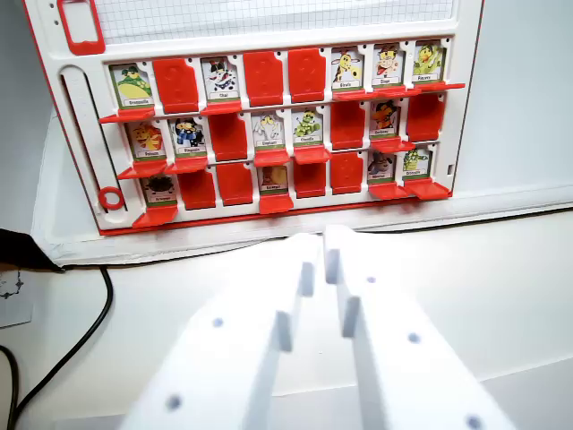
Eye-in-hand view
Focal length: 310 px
What depth would a depth sensor at the camera report for the bench located at (501, 269)? Report lengths in millimeters.
266 mm, roughly.
When you look at this photo, can you tell me which of the two, pixel (386, 234) or pixel (295, 80), is positioned farther away from the camera that took it?
Pixel (386, 234).
Pixel (509, 290) — depth? Report lengths in millimeters.
Close to 255 mm.
Give me the range from the camera to the red game board located at (277, 116). Report lengths in millimeters.
The depth is 247 mm.
Please estimate how far pixel (534, 409) lies from the bench located at (501, 269). Report lengths in millimeters.
Best guess: 105 mm.
